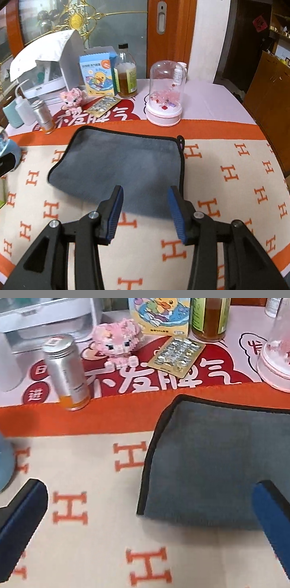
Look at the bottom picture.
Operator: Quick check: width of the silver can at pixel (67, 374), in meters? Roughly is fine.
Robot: roughly 0.05 m
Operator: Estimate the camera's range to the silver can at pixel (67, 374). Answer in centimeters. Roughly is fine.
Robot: 33 cm or so.
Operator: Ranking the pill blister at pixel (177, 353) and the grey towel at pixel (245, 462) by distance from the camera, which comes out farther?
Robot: The pill blister is farther.
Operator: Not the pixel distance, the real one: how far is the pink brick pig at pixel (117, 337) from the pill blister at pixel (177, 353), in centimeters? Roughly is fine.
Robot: Around 12 cm, point to point.
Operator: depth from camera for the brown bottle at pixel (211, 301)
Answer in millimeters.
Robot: Roughly 408 mm.
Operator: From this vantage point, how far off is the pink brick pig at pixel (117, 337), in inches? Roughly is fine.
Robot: Roughly 16 in from the viewpoint.
